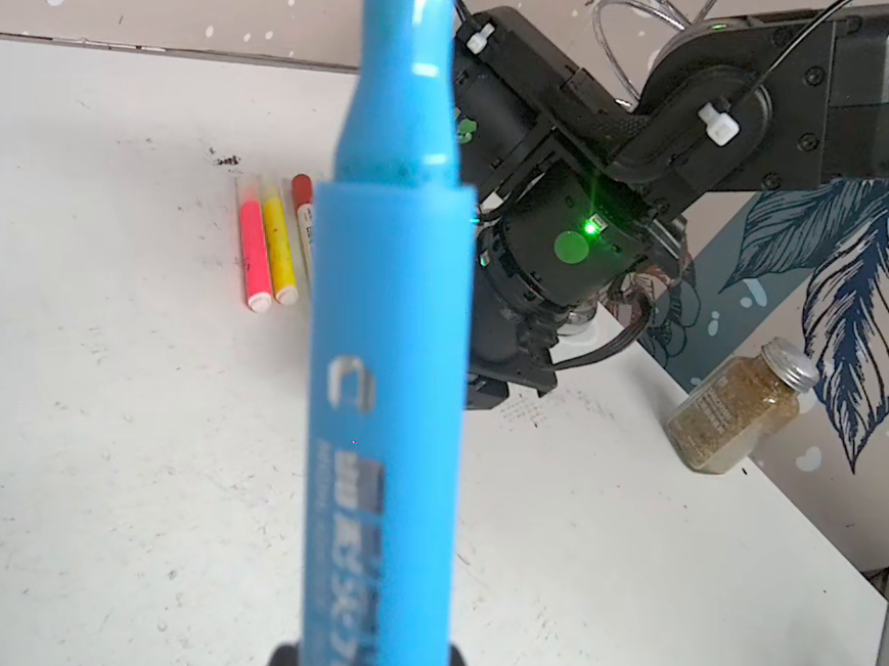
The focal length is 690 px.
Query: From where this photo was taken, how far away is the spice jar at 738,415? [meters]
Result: 0.549 meters
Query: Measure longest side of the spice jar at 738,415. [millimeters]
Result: 122 millimeters
